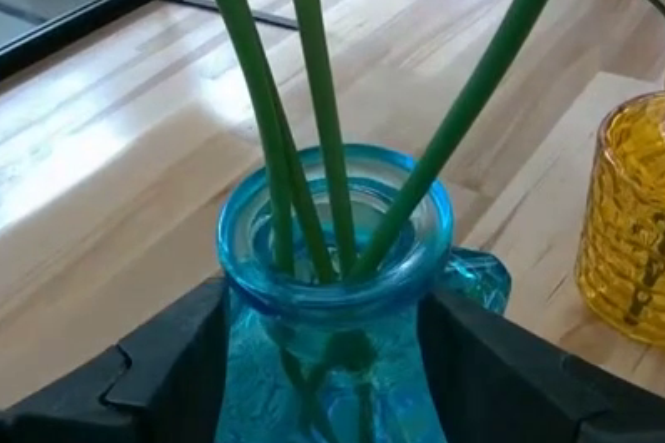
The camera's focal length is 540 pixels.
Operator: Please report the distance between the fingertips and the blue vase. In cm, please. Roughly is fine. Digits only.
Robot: 3
